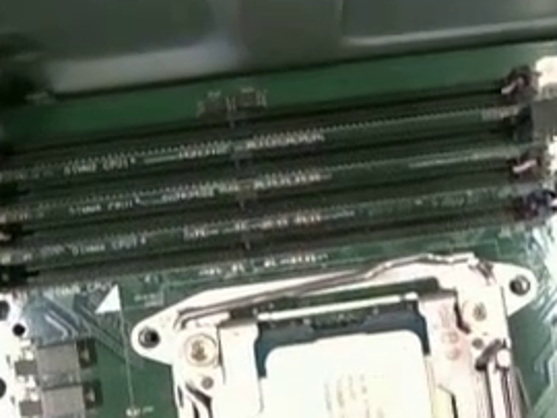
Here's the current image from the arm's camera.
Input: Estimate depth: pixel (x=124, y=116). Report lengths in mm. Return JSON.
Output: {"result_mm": 214}
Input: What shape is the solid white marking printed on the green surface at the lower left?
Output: A triangle
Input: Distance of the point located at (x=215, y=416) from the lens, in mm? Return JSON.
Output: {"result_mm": 196}
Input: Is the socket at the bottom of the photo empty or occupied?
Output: The socket is occupied.
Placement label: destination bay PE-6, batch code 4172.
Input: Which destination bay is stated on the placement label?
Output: The stated destination bay is PE-6.
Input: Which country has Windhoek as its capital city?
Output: Windhoek is the capital city of Namibia.
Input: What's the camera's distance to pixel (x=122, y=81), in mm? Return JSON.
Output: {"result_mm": 215}
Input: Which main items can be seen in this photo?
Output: The photo shows a green circuit board, a row of long dark slots, a metal retention frame and a processor.
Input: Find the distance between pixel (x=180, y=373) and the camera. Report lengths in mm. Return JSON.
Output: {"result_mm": 200}
